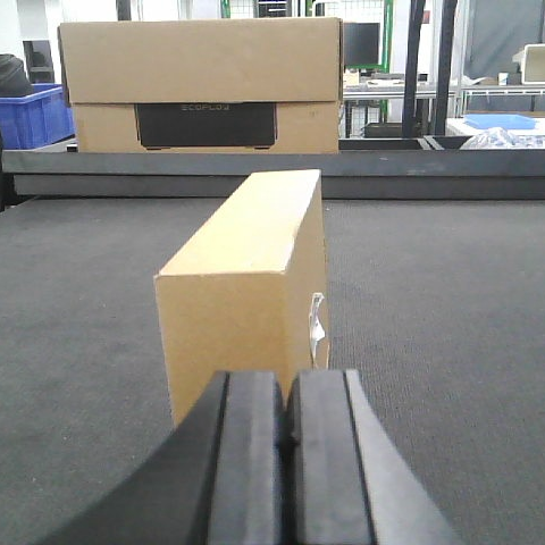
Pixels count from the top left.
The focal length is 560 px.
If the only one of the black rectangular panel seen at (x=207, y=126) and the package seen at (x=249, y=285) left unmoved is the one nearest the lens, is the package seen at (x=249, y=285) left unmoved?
Yes
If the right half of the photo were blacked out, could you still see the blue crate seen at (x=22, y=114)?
Yes
